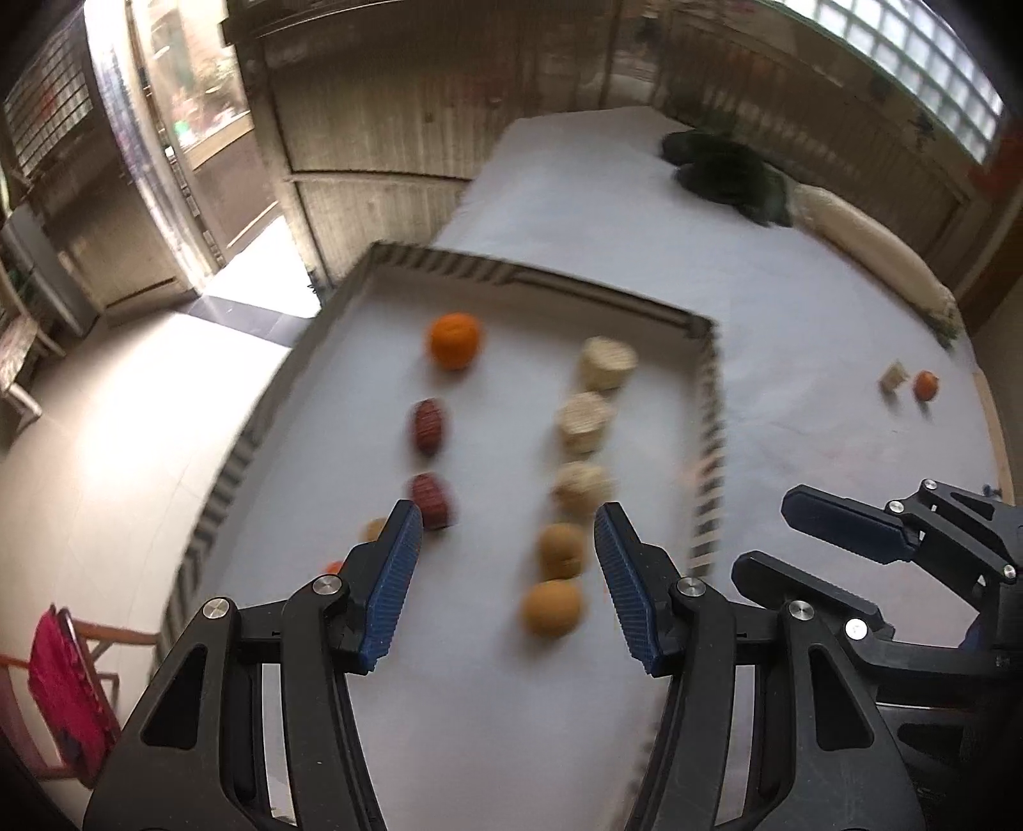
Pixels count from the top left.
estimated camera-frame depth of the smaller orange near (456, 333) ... 8.1 inches.
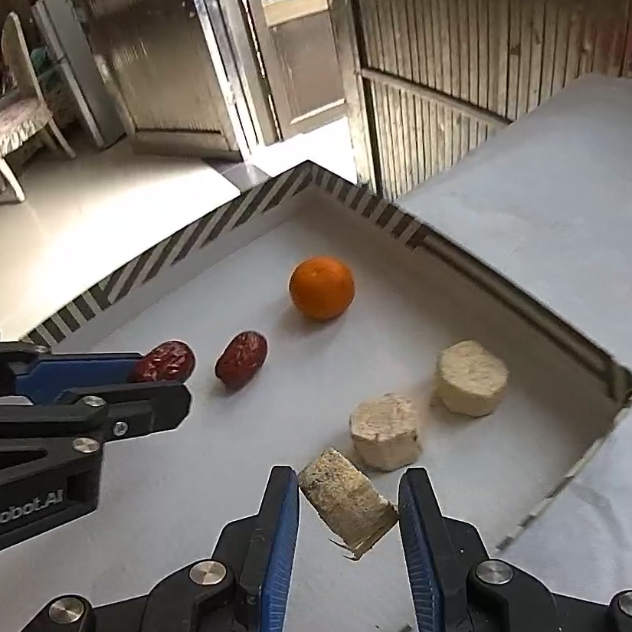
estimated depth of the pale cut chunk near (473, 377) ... 7.3 inches.
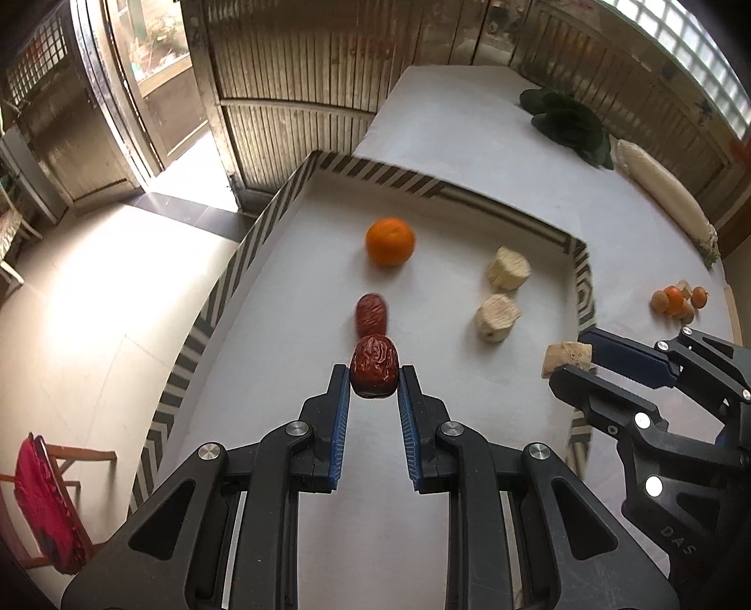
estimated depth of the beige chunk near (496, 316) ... 6.4 inches.
